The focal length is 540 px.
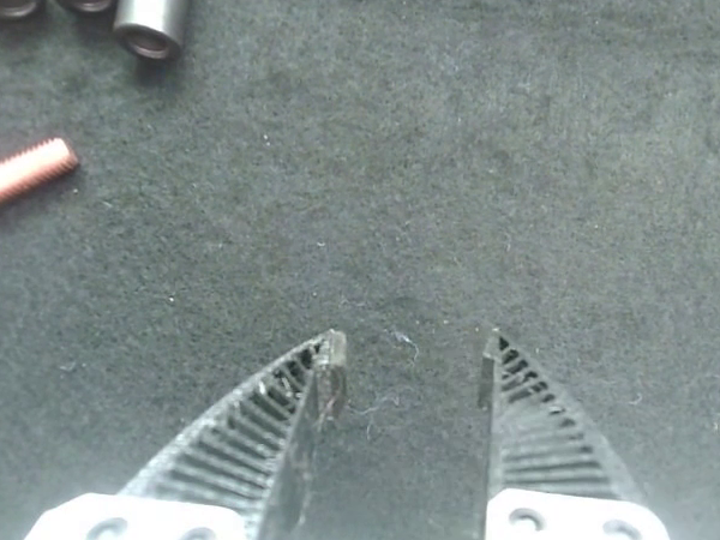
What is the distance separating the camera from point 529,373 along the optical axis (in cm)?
11.0

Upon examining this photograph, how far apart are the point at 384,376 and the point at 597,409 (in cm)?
6.1

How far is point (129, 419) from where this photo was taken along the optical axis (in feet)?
0.487

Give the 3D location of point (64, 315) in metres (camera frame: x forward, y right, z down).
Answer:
(0.153, -0.082, 0.012)

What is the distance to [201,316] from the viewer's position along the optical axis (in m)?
0.154

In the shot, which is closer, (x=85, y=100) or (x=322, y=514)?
(x=322, y=514)

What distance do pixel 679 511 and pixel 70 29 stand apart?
0.742 feet

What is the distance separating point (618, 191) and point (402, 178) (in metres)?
0.066

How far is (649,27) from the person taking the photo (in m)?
0.173

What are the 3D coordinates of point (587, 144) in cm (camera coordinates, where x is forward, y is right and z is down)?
(16.5, 7.0, -3.9)

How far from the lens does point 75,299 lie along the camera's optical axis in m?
0.154

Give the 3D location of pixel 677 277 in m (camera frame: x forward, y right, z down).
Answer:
(0.158, 0.094, 0.002)

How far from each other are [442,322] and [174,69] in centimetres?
11.1

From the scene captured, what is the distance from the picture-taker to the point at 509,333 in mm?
154

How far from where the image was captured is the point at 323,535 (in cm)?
14.3

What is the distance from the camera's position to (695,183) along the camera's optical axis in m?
0.163

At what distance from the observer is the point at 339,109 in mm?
166

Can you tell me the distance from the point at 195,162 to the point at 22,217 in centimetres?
5.0

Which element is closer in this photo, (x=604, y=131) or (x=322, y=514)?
(x=322, y=514)

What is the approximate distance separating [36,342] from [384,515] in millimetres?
105
